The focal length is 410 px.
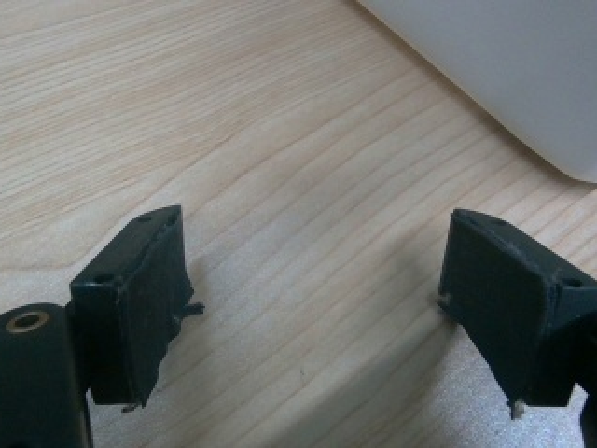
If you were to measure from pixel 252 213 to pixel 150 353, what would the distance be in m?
0.05

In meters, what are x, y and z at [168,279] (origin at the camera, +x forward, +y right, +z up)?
(0.080, -0.026, -0.011)

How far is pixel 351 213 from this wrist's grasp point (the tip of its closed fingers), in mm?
15

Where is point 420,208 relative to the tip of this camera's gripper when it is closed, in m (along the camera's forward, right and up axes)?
(0.004, 0.031, 0.012)

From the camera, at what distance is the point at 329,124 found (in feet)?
0.43

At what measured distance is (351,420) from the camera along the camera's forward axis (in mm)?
91

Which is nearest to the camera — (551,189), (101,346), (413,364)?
(101,346)

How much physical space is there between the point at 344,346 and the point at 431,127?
0.08 m

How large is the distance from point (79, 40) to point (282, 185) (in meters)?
0.10

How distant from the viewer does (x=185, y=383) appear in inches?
3.63

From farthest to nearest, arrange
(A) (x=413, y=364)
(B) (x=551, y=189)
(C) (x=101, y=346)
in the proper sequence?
(B) (x=551, y=189)
(A) (x=413, y=364)
(C) (x=101, y=346)

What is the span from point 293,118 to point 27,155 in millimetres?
84

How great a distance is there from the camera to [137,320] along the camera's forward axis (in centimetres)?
6.5

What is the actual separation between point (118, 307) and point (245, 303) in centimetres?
4.4

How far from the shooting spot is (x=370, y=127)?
13.2 cm

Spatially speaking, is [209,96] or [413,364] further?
[209,96]

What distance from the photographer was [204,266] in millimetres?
106

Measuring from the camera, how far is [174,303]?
0.08 meters

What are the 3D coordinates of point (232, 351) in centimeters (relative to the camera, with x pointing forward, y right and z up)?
(9.6, -1.6, -3.1)

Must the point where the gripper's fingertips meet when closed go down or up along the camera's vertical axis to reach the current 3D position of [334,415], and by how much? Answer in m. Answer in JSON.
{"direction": "down", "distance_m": 0.035}

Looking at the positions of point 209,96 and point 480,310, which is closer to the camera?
point 480,310

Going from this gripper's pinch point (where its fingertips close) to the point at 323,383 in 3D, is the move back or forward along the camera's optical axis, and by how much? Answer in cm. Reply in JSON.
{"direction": "back", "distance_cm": 2.0}

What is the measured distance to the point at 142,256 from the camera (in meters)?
0.07

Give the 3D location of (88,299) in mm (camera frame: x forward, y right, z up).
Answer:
(61, -33, -12)

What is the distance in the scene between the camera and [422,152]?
128 millimetres

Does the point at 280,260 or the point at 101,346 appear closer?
the point at 101,346

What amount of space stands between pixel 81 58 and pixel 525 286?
0.501ft
